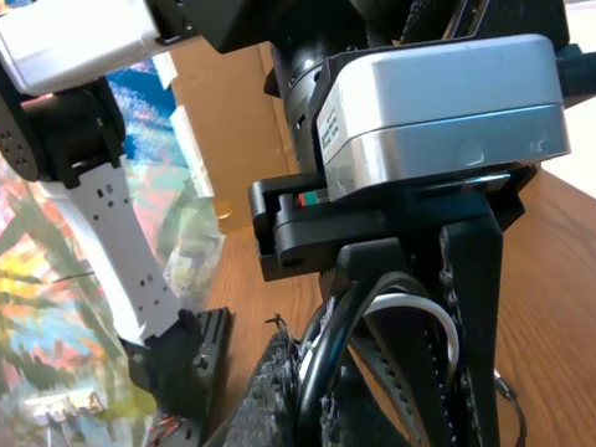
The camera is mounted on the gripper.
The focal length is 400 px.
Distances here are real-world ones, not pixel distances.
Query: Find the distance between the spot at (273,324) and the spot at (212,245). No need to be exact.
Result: The distance is about 47 centimeters.
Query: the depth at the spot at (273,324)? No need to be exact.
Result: Estimated at 68 centimeters.
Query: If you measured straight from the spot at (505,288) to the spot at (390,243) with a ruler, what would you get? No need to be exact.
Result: approx 60 centimeters
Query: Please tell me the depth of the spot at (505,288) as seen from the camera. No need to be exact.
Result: Somewhere near 64 centimeters.
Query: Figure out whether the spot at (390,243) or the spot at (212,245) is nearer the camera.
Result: The spot at (390,243) is nearer.
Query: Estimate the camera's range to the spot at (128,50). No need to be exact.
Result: Estimated at 23 centimeters.
